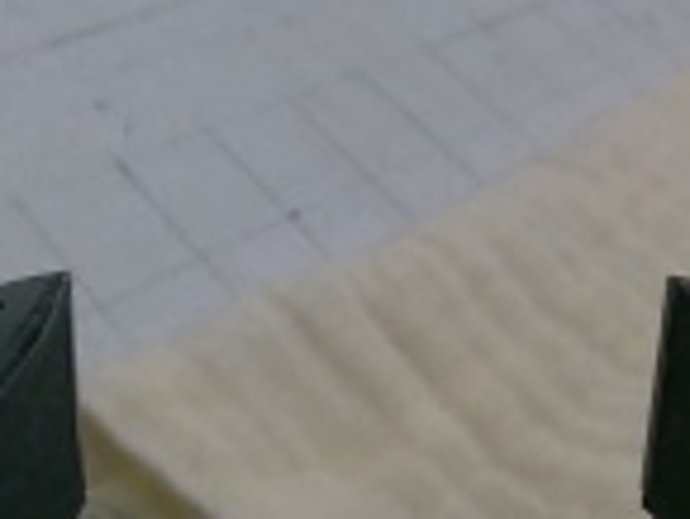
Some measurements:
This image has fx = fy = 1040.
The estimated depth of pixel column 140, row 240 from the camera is 16.6 cm.
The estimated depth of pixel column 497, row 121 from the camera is 21.5 cm.
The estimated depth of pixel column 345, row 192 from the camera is 18.8 cm.
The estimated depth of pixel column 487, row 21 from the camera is 23.9 cm.
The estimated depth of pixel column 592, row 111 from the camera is 22.7 cm.
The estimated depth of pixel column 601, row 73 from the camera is 23.7 cm.
